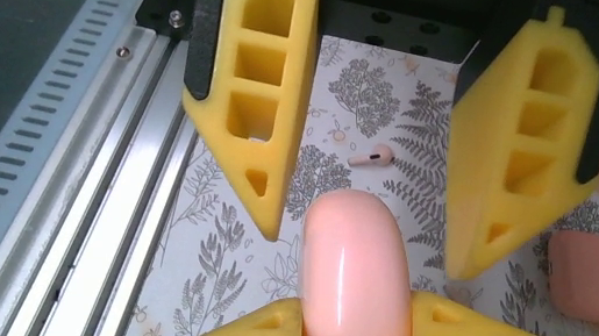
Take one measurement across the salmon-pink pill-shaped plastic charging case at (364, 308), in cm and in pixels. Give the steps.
Real span ≈ 1.9 cm
Endpoints: (304, 308), (408, 308)
Apparent span = 408 - 304 = 104 px
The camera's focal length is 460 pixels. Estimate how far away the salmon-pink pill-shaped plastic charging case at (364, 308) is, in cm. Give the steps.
Depth = focal length × real span / apparent span = 460 × 1.9 / 104 = 8.4 cm
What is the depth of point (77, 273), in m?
0.277
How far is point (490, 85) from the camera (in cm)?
11.8
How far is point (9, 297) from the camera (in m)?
0.265
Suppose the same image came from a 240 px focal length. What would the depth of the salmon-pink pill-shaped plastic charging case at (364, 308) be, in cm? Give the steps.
Depth = focal length × real span / apparent span = 240 × 1.9 / 104 = 4.4 cm
